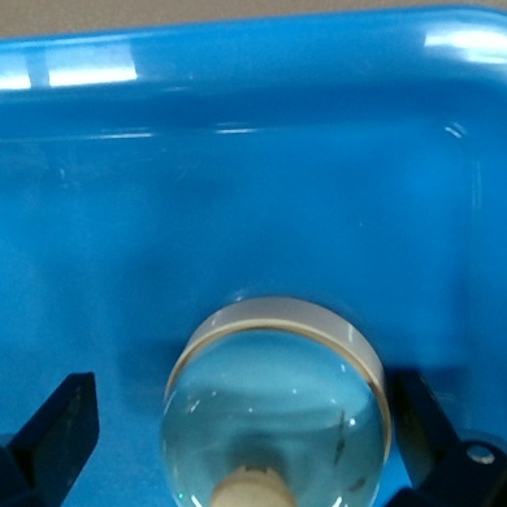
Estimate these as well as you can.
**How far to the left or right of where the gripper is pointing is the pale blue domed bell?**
Right by 0.4 inches.

